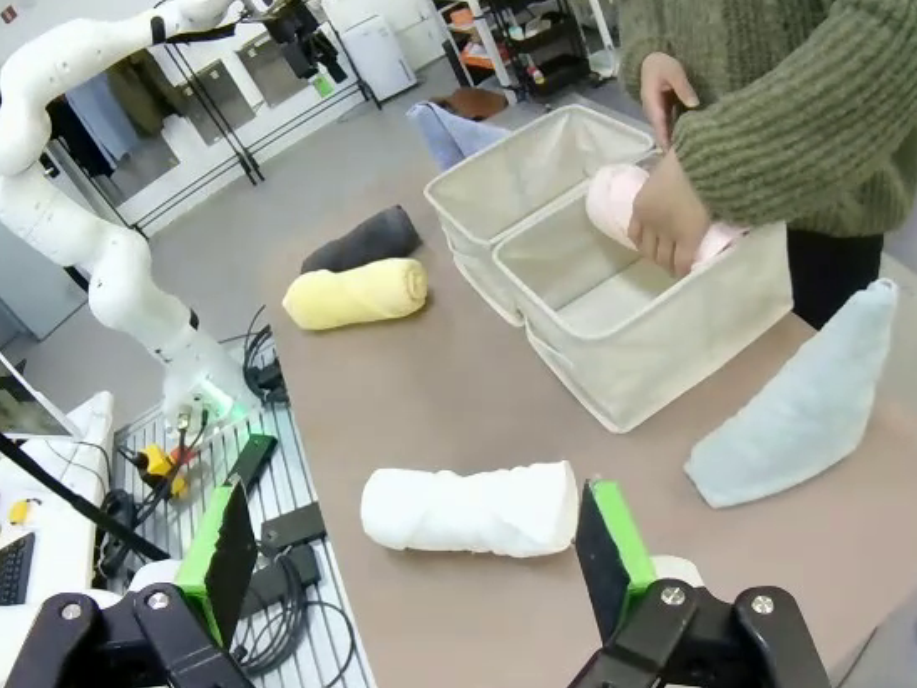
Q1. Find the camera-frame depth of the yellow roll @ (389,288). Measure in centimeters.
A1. Depth: 86.8 cm.

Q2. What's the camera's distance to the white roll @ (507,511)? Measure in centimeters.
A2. I'd say 52.1 cm.

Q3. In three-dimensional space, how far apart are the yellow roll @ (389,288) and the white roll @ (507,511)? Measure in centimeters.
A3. Best guess: 42.8 cm.

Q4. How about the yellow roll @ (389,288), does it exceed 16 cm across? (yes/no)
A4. No.

